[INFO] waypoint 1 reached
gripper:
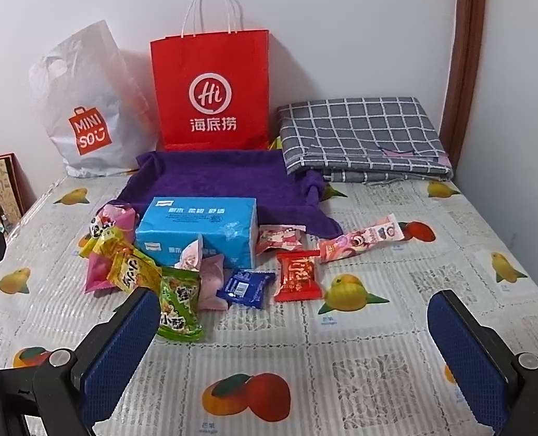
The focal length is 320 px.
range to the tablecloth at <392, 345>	30.5cm
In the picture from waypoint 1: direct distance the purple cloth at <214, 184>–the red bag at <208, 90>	18.1cm
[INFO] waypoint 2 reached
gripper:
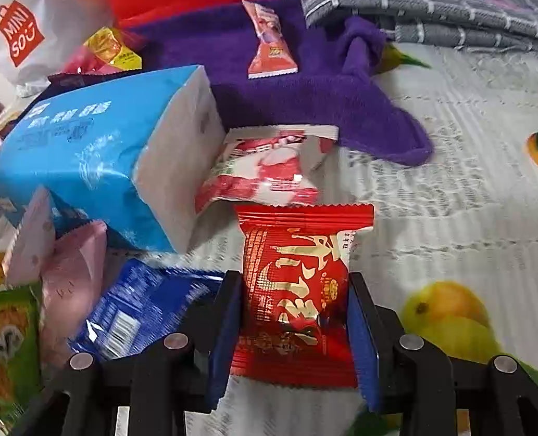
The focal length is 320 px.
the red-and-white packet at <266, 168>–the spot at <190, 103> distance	5.3cm
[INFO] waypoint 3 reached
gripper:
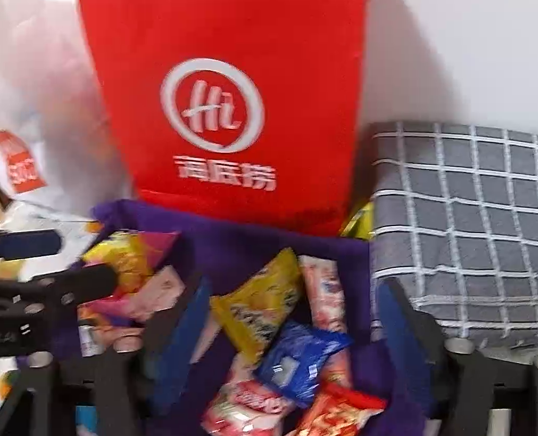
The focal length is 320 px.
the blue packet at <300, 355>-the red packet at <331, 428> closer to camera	The red packet
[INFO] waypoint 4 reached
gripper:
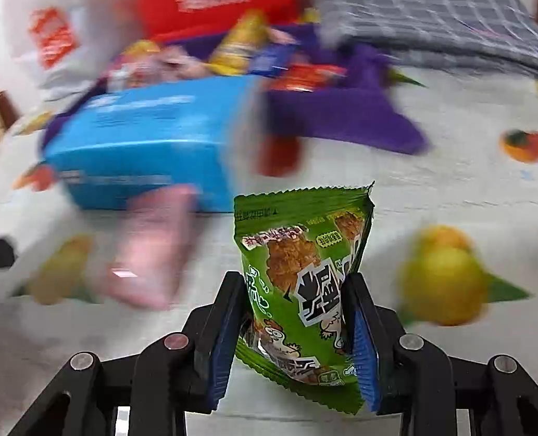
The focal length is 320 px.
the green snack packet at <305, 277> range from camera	9.3cm
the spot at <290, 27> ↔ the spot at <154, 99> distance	24.8cm
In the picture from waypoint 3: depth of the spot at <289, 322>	24.5cm
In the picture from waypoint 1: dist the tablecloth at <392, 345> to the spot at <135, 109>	61.6cm
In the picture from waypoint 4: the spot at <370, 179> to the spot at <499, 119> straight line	16.2cm
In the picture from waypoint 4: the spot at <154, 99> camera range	20.6cm
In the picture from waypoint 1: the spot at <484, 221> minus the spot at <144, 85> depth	-19.4cm
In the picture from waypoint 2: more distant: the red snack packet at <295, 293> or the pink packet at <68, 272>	The pink packet
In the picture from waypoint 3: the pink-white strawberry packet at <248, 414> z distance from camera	19.6cm
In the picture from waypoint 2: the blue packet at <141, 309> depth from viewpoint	12.0cm
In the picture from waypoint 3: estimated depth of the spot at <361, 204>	31.2cm
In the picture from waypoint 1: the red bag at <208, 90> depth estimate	57.4cm
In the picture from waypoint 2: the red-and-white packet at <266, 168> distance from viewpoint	14.0cm
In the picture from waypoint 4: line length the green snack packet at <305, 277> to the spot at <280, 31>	34.7cm
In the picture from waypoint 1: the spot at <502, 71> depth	49.5cm
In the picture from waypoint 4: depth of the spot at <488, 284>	13.9cm
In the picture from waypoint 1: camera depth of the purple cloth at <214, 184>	59.1cm
